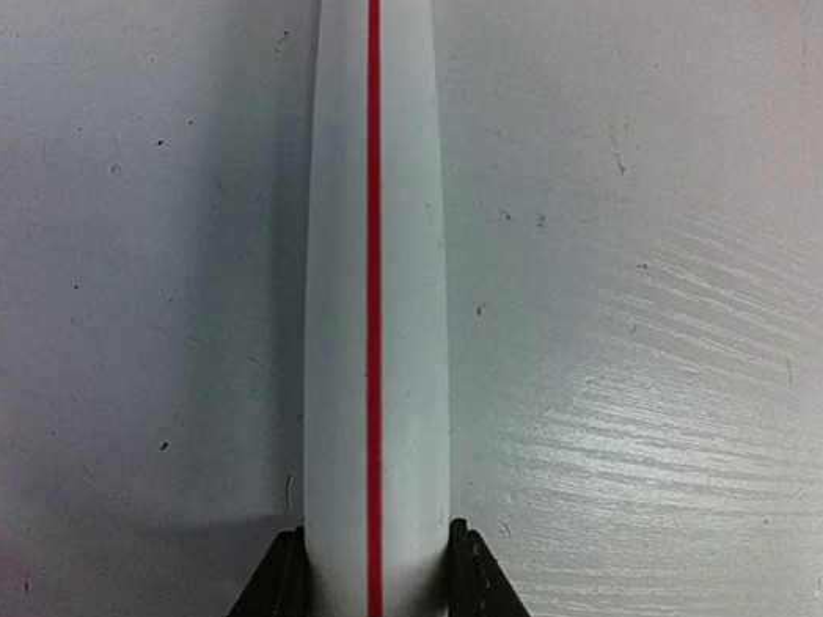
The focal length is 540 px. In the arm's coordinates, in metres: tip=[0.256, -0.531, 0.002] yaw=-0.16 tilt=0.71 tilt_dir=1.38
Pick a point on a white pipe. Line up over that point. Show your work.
White pipe: pixel (416, 379)
Spot straight below the gripper: (385, 547)
Error right in the picture ≈ 0.006 m
Error up in the picture ≈ 0.033 m
Picture right, in the arm's axes = (cos(yaw), sin(yaw)) = (cos(-0.16), sin(-0.16)) = (0.987, -0.159)
Picture up, in the arm's axes = (-sin(yaw), cos(yaw)) = (0.159, 0.987)
Move = error right × picture right + error up × picture up = 0.006 × (0.987, -0.159) + 0.033 × (0.159, 0.987) = (0.011, 0.032) m
Goal = tip + move = (0.256, -0.531) + (0.011, 0.032) = (0.267, -0.499) m
Distance to move = √(0.011² + 0.032²) = 0.034 m
Already lined up (within 0.02 m)? 0.034 ≥ 0.02, so no
